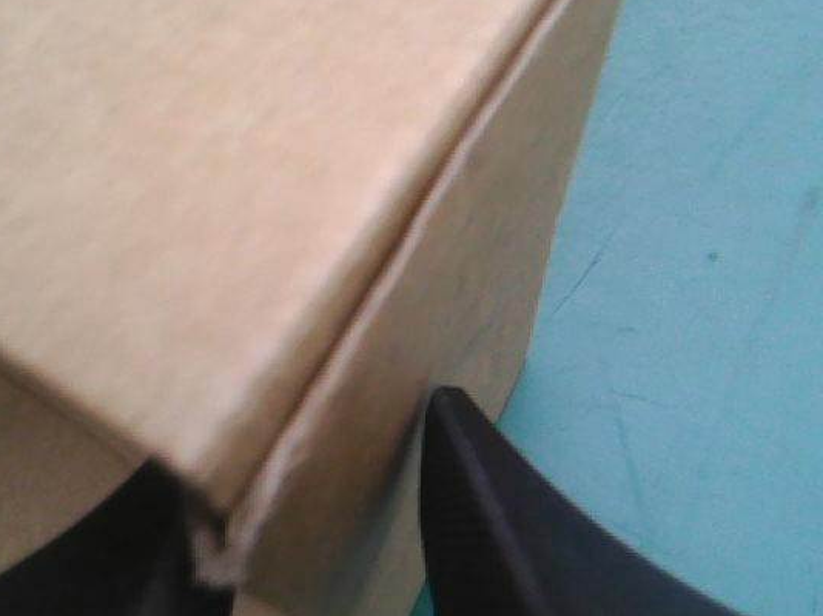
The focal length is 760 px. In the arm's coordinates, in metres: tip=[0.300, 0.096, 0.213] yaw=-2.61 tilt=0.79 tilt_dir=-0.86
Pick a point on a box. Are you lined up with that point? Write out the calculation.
Box: pixel (201, 182)
Where the gripper would land if lowered vertically: (336, 439)
Gap right in the picture: about -0.007 m
Gap up in the picture: about 0.018 m
Picture right, in the arm's axes = (cos(yaw), sin(yaw)) = (cos(-2.61), sin(-2.61)) = (-0.862, -0.507)
Picture up, in the arm's axes = (-sin(yaw), cos(yaw)) = (0.507, -0.862)
Move = gap right * picture right + gap up * picture up = -0.007 * (-0.862, -0.507) + 0.018 * (0.507, -0.862) = (0.015, -0.012) m
New position = tip + move = (0.300, 0.096) + (0.015, -0.012) = (0.315, 0.084) m
Distance to move = sqrt(0.015^2 + (-0.012)^2) = 0.019 m
Lined up (within 0.02 m)? 0.019 < 0.02, so yes
